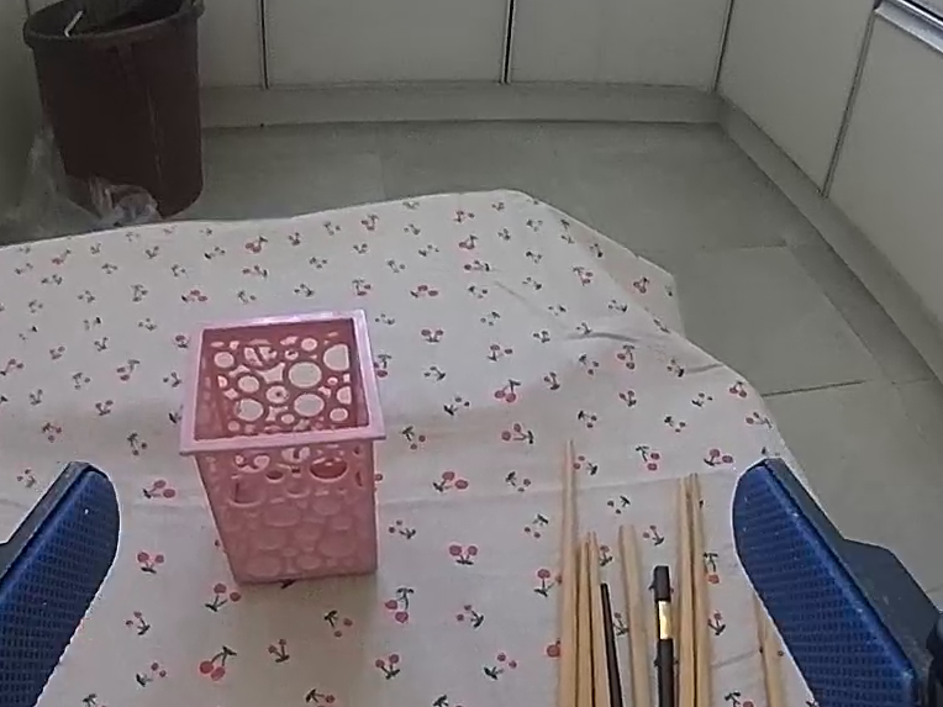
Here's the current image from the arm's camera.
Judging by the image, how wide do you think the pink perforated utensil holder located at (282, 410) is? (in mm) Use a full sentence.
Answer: The physical width of the pink perforated utensil holder located at (282, 410) comes out to 67 millimetres.
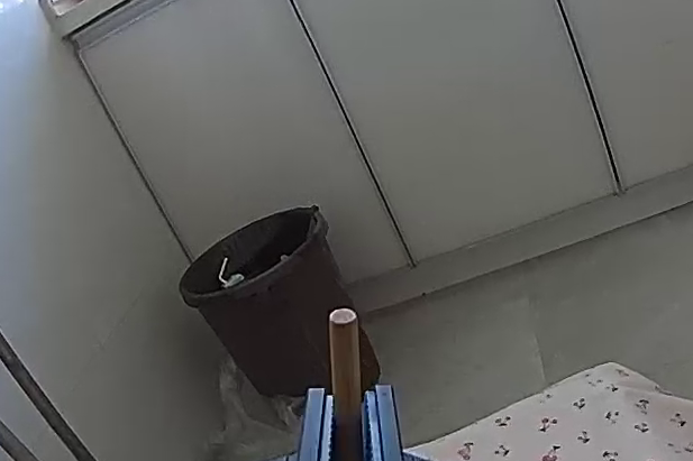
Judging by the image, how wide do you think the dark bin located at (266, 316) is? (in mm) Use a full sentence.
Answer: The physical width of the dark bin located at (266, 316) comes out to 219 millimetres.
